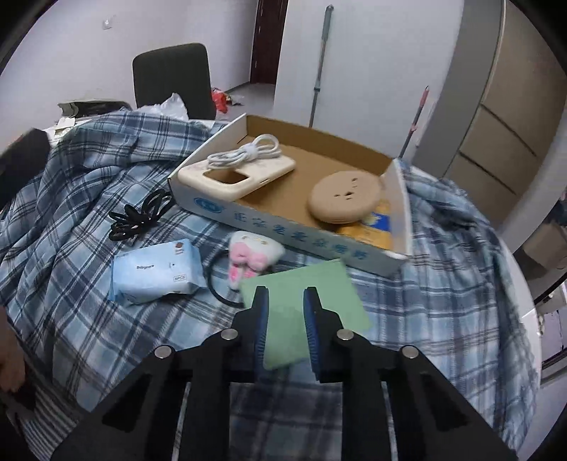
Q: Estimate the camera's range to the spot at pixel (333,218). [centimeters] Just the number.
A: 20.8
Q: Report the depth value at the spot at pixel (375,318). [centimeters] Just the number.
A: 17.1
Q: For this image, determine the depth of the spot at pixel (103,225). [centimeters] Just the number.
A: 19.1
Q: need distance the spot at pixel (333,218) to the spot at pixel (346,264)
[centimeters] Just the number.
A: 4.6
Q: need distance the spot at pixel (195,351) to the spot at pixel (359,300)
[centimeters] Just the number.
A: 14.5
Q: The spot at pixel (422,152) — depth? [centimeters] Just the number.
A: 103.7
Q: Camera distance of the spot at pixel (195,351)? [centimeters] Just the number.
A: 7.1
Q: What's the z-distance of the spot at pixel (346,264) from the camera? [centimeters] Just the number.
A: 20.1
